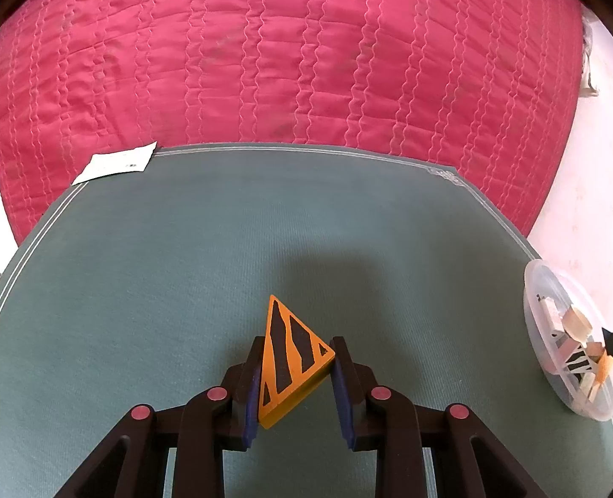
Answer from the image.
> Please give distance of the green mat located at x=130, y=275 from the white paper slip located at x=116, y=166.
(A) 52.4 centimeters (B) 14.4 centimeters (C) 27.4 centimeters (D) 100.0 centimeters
C
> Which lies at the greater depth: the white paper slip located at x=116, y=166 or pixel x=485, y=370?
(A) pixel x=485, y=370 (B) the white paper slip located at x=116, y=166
B
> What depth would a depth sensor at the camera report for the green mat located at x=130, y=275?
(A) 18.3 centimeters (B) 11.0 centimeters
A
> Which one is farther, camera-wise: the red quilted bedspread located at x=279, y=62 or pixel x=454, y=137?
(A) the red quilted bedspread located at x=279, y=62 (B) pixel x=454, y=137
B
